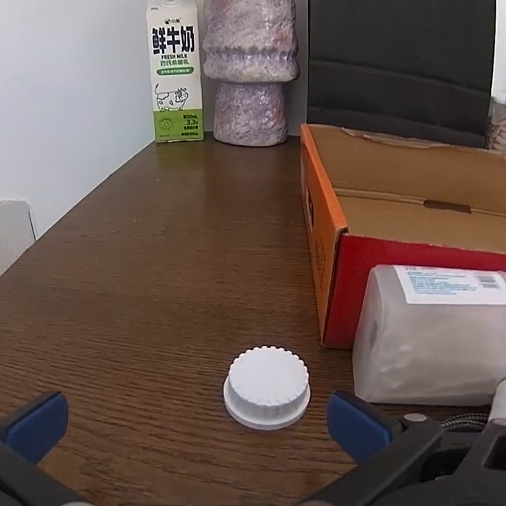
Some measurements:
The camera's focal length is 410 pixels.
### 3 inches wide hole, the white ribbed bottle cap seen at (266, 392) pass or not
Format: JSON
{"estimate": true}

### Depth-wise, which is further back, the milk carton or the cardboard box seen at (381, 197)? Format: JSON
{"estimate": "milk carton"}

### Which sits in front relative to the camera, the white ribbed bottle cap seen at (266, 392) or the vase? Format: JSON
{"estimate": "white ribbed bottle cap"}

